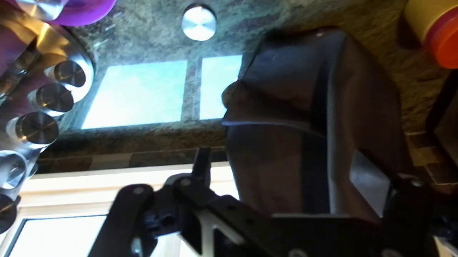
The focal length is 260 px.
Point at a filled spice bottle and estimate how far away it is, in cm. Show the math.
Location: (199, 23)
Edge pixels: (181, 20), (216, 23)
Size in pixels = √((216 − 181)² + (23 − 20)²) = 35 px
Real size ≈ 4.4 cm
Depth = focal length × real size ÷ size in pixels = 260 × 4.4 ÷ 35 = 32.7 cm
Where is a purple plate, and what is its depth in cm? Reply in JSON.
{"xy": [85, 12], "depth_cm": 39.4}
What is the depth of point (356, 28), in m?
0.439
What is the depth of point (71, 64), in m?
0.401
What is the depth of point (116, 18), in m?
0.413
